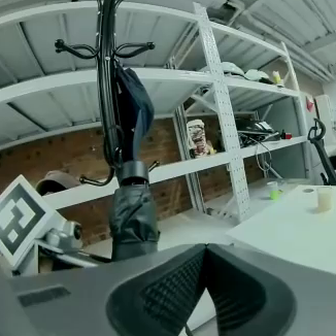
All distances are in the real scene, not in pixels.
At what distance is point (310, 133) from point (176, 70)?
123.9 cm

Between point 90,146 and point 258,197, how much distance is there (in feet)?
4.412

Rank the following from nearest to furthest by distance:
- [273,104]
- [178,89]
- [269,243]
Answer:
1. [269,243]
2. [178,89]
3. [273,104]

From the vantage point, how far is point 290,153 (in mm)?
1323

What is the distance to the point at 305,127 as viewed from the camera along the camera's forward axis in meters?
1.044

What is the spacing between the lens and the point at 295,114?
1176 mm

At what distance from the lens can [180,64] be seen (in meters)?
1.216

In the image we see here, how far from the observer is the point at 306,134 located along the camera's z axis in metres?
1.050

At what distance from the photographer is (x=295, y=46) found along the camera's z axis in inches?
62.15

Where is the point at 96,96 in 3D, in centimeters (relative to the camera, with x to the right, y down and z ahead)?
(-36.8, -35.0, 74.6)

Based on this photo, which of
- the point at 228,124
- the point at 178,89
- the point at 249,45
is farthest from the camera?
the point at 249,45

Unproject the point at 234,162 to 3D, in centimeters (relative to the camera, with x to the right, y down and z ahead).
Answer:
(33.6, -3.0, 74.3)

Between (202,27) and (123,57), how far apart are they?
0.677 m

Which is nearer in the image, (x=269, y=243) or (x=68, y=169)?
(x=269, y=243)

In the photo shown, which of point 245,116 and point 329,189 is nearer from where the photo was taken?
point 329,189

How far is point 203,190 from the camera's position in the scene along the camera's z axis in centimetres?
142.3

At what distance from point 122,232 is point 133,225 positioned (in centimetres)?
1.5

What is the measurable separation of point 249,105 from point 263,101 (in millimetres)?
146

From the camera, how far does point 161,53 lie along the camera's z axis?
1.068m

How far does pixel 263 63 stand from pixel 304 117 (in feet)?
2.291

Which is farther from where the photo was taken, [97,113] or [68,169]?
[68,169]

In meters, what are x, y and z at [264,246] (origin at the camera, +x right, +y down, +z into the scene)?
(0.254, 0.223, 0.344)

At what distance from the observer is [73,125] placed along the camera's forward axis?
3.411 ft
